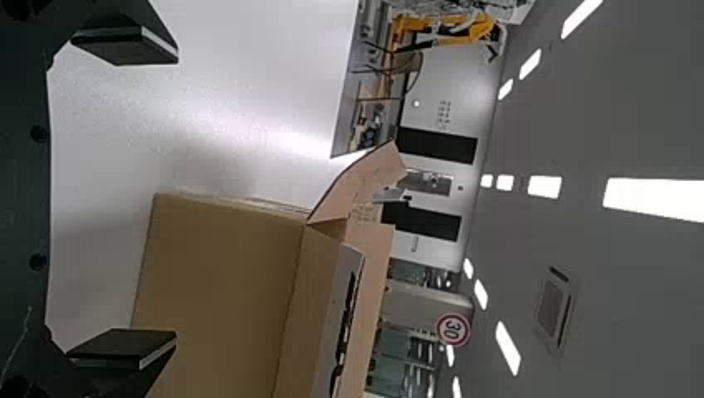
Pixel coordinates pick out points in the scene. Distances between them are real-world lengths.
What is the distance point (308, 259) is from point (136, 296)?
4.39 inches

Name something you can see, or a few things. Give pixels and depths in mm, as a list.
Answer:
- carton (223,291): 214 mm

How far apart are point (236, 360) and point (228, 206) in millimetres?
93

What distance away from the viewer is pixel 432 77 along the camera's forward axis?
23.978 feet

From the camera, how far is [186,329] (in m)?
0.216

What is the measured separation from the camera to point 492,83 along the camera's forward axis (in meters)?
7.289

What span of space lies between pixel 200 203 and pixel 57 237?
0.229ft

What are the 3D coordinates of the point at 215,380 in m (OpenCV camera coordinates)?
(-0.083, 0.111, 0.215)

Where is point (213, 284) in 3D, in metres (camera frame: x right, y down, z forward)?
(-0.083, 0.052, 0.214)

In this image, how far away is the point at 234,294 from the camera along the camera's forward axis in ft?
0.699

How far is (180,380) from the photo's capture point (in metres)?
0.217

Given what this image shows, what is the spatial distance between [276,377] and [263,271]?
0.209 feet

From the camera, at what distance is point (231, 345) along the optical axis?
0.703ft

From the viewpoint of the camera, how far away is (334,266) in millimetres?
174

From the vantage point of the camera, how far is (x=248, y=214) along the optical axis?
21.0 cm
